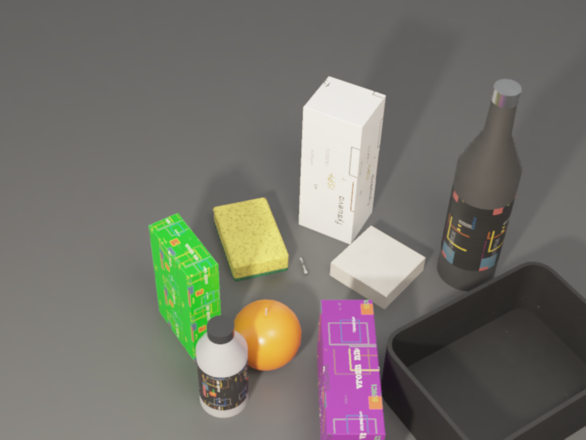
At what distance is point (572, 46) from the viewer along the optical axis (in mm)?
1610

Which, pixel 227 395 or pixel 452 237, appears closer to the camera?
pixel 227 395

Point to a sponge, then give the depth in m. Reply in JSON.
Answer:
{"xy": [250, 239], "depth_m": 1.243}

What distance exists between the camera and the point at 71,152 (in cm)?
139.7

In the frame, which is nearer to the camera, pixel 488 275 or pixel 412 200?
pixel 488 275

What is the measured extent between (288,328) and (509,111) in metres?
0.347

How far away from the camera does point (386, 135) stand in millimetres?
1440

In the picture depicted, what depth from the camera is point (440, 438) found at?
102.2 centimetres

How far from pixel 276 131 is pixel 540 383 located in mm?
552

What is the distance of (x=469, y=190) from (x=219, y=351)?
348mm

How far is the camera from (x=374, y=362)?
1.026m

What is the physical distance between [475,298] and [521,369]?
0.347ft

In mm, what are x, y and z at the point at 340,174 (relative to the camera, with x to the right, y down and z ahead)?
(60, -58, 1203)

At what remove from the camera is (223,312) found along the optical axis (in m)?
1.197

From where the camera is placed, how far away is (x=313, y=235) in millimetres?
1292

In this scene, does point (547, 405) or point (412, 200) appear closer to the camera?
point (547, 405)

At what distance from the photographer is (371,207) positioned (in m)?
1.313

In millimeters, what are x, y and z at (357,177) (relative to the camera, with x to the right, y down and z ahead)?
(81, -53, 1196)
